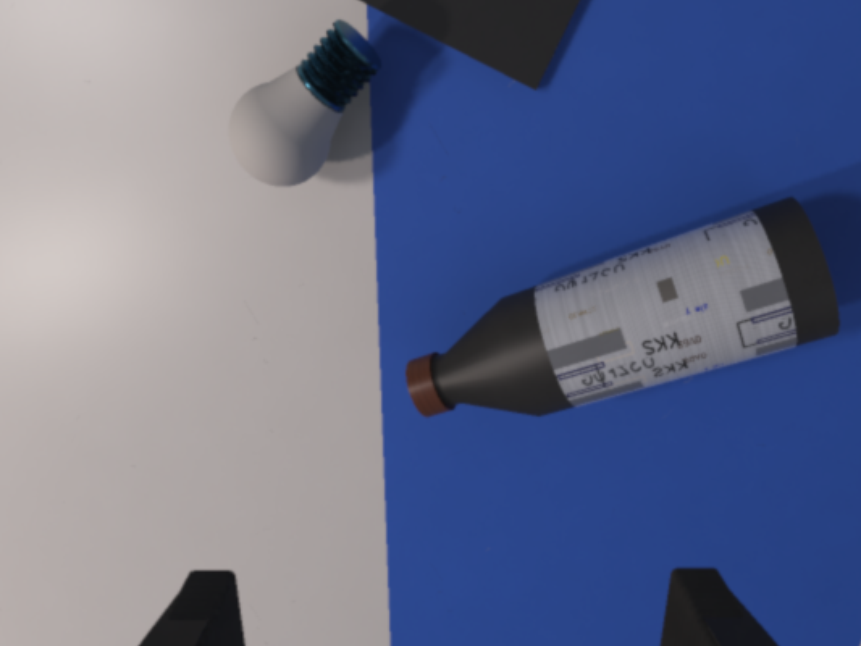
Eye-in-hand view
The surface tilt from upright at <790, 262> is 61°.
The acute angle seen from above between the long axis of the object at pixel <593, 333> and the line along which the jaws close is 24°.
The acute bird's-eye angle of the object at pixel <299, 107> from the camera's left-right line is 44°.
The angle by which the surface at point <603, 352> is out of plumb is 85°.
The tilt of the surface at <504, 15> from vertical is 90°.
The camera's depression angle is 64°.
